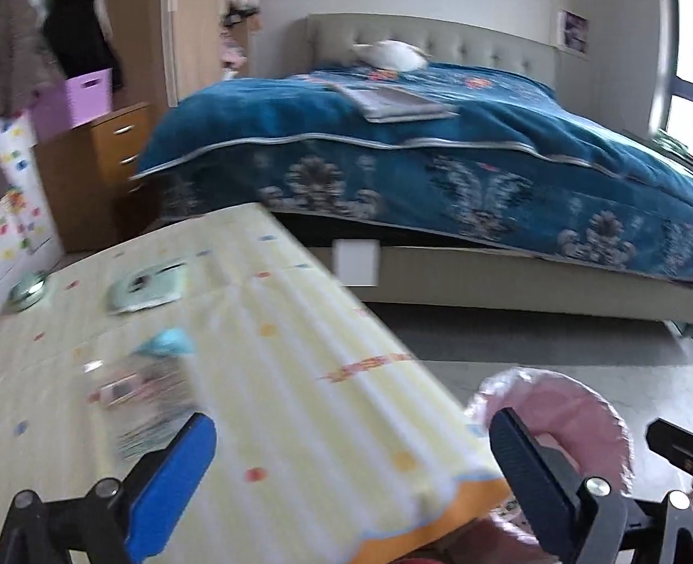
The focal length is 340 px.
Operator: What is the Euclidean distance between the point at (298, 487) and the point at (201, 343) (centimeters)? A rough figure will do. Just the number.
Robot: 15
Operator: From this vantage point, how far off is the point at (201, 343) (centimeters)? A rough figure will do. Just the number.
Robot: 26
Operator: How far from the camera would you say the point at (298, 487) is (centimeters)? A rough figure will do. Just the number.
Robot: 17
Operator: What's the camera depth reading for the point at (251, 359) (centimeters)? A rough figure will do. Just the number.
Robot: 25
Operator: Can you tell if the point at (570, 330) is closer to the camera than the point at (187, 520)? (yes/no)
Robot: no
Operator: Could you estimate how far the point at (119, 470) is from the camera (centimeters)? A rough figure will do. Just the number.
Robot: 16
